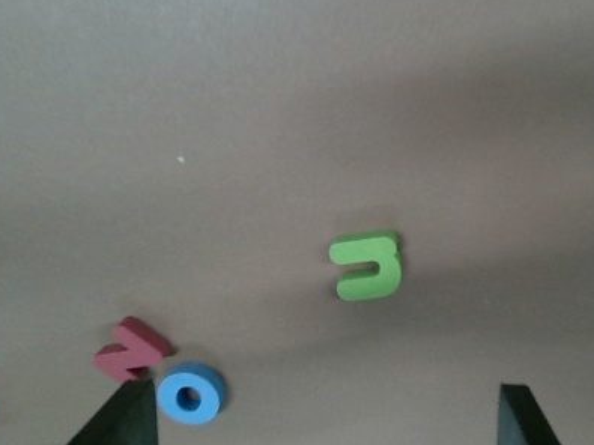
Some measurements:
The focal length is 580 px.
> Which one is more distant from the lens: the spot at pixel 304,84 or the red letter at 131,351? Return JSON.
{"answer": "red letter at 131,351"}
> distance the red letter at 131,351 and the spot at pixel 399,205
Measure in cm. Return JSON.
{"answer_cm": 11.9}
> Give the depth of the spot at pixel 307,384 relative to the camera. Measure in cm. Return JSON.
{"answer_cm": 23.9}
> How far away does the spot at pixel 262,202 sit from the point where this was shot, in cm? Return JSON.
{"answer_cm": 21.5}
